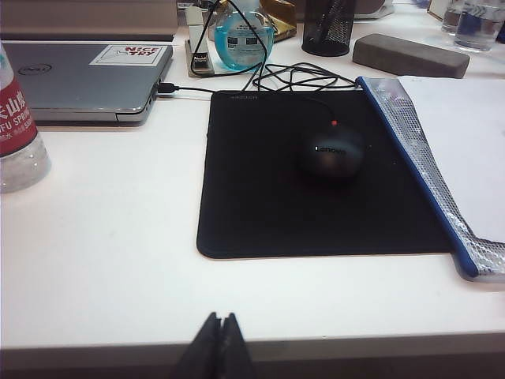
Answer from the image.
in the frame, does the mouse sit left or right of the laptop?
right
If the mouse is your reference, is the laptop up or down in this image?
up
Is the mouse more than 30 mm wide from edge to edge?
yes
